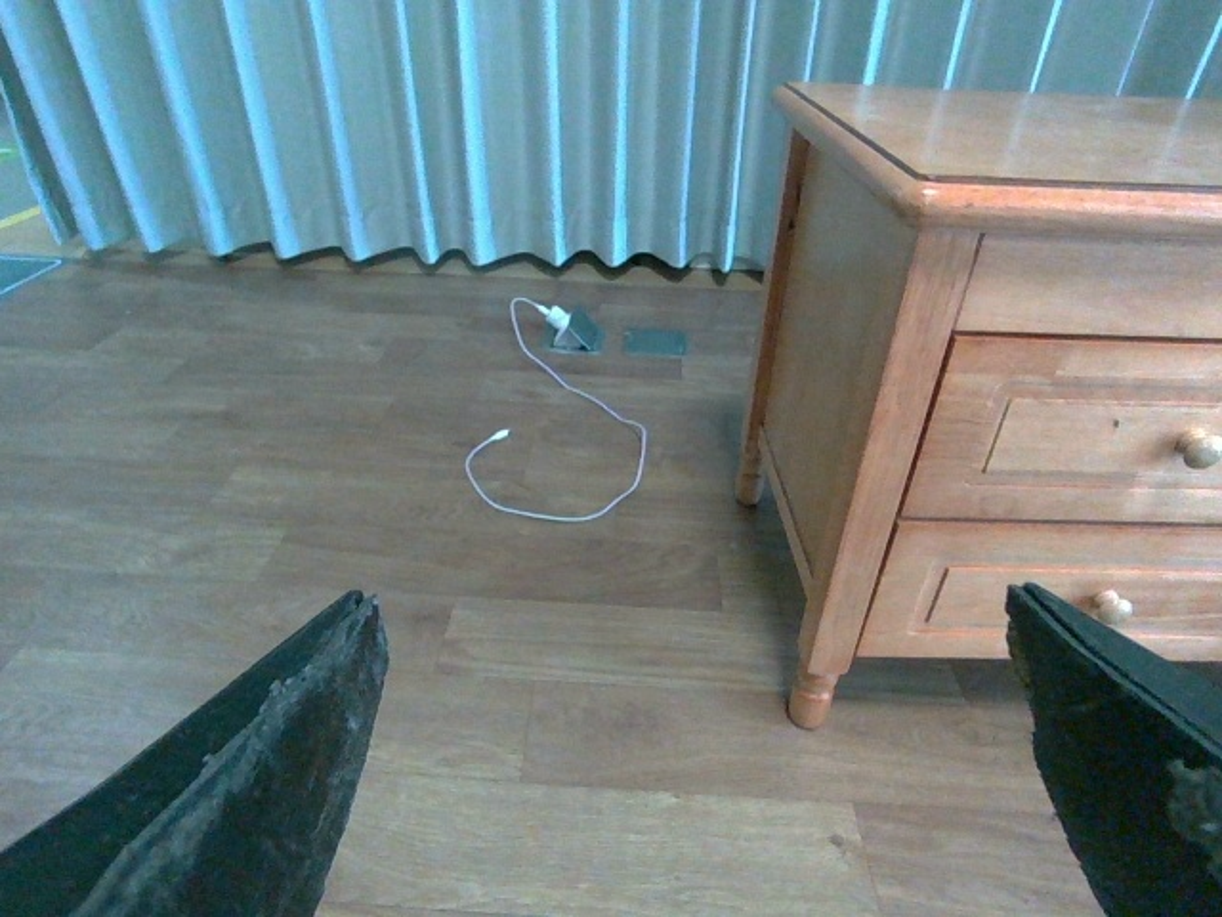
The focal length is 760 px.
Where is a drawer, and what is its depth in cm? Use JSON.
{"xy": [1051, 428], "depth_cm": 51.6}
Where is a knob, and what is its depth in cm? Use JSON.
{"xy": [1198, 447], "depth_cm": 51.8}
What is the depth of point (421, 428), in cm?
117.0
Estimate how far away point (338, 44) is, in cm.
148.8
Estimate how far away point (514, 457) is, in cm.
110.9
